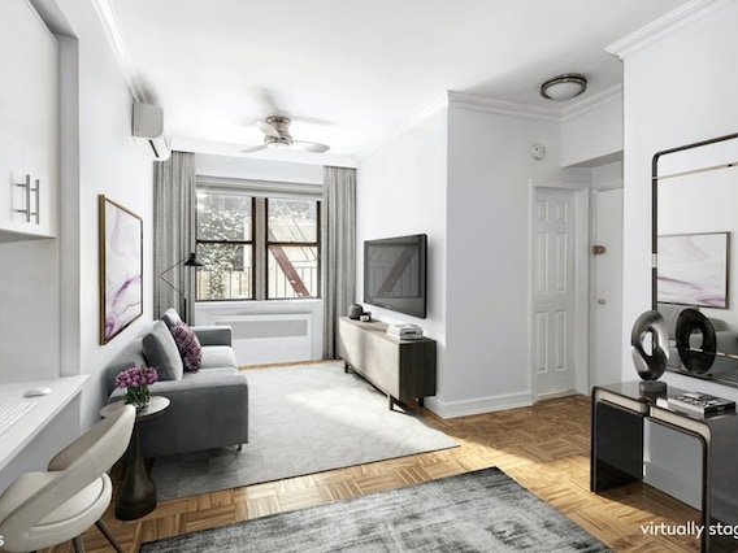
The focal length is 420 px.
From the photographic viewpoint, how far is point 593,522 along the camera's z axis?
2.14 meters

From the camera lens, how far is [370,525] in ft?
6.86

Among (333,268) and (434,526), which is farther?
(333,268)

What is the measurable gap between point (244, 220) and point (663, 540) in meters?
4.90

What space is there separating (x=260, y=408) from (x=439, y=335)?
5.59ft

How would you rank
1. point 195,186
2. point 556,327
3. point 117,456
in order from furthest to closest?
point 195,186
point 556,327
point 117,456

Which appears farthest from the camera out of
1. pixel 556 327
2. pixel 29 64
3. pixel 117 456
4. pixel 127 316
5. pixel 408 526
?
pixel 556 327

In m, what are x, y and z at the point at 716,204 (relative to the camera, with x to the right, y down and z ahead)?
(1.78, -0.37, 2.20)

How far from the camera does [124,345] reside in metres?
3.12

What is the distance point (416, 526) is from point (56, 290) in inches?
81.5

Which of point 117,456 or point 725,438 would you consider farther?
point 725,438

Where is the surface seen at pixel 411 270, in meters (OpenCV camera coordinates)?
(0.40, -0.06, 3.99)

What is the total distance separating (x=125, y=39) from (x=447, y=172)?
247 cm

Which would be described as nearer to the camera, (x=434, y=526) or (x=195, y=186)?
(x=434, y=526)

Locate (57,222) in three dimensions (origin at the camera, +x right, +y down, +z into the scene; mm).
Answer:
(-1478, -256, 1984)

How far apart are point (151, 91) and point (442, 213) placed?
8.58 feet

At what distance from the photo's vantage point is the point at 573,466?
2.73 m

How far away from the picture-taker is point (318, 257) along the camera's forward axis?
576cm

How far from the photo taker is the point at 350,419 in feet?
11.4

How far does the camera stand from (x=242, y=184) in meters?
5.21

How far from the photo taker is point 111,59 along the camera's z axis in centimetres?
266

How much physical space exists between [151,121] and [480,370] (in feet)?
11.2

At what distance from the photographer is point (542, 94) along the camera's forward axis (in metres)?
3.46
